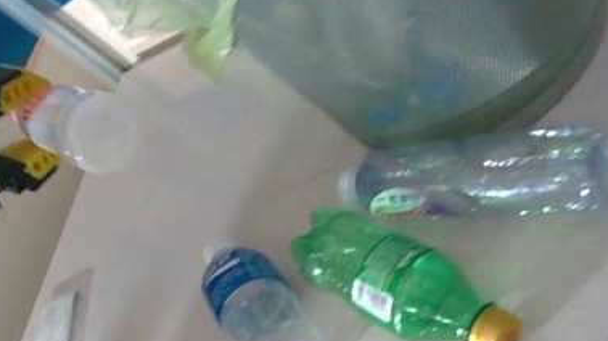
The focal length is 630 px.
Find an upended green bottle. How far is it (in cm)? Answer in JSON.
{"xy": [391, 275], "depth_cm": 39.3}
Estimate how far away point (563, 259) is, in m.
0.379
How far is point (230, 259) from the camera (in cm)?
50.7
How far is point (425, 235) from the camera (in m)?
0.455
